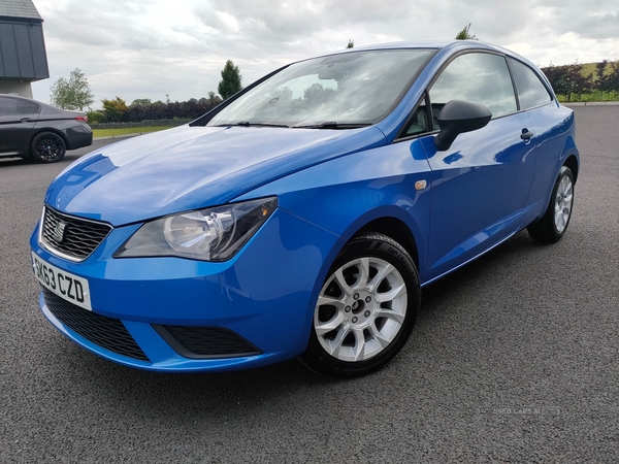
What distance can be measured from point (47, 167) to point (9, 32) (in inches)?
1032

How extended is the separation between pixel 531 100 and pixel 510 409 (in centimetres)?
252

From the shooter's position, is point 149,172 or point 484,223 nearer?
point 149,172

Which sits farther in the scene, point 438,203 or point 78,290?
point 438,203

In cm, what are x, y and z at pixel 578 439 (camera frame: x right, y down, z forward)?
(95, 74, 183)

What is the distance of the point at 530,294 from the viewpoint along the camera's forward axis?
10.3ft

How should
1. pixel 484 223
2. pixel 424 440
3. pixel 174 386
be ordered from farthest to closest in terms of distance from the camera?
pixel 484 223 → pixel 174 386 → pixel 424 440

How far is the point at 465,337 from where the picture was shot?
8.64 feet

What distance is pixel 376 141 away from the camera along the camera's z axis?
2.30m

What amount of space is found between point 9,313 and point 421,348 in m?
2.36

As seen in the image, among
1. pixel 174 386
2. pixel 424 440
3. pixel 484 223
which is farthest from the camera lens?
pixel 484 223

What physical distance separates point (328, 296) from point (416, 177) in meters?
0.70

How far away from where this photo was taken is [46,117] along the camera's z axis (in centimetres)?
1044

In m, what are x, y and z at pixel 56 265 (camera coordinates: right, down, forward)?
(-1.01, 0.13, 2.06)

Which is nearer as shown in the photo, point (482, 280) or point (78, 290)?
point (78, 290)

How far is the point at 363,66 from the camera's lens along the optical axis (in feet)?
9.64

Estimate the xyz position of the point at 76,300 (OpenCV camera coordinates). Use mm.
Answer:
(-894, 264, 1981)

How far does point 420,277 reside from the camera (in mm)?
2594

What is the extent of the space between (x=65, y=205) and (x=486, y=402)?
1.90m

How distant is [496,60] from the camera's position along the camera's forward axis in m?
3.45

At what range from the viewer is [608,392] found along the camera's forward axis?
2.10 m

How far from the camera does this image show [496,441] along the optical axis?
1834mm

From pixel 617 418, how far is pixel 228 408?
4.89 ft
